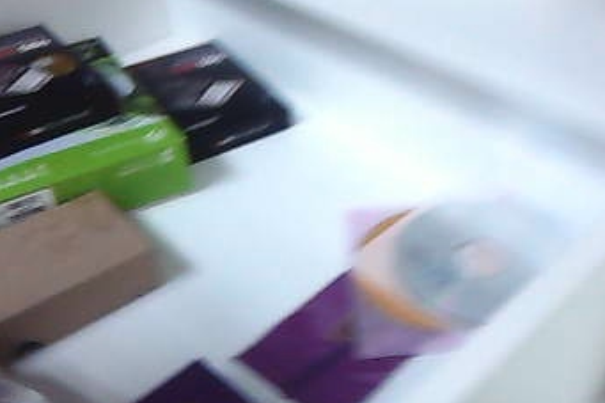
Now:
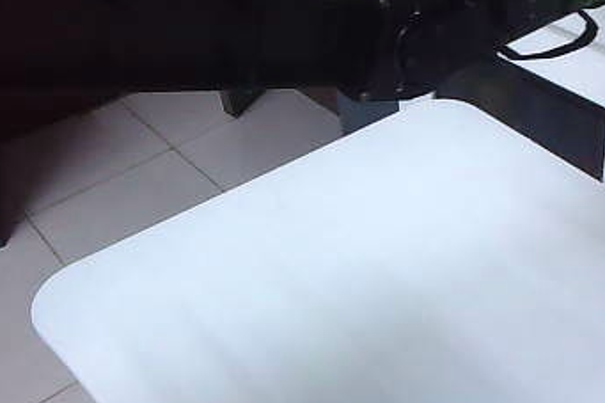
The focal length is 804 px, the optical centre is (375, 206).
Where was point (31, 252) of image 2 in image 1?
out of view
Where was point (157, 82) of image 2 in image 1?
moved
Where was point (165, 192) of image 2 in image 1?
out of view
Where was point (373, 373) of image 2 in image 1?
out of view
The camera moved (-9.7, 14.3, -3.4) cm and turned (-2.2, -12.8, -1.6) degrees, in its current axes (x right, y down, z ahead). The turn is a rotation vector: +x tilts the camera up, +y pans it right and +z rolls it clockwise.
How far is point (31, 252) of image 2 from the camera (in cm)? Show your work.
Match in image 1: out of view, so can't triangulate
Depth by eye ~ 203.6 cm
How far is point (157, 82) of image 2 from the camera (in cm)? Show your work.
Match in image 1: it moved, so can't triangulate
Depth by eye ~ 36.7 cm
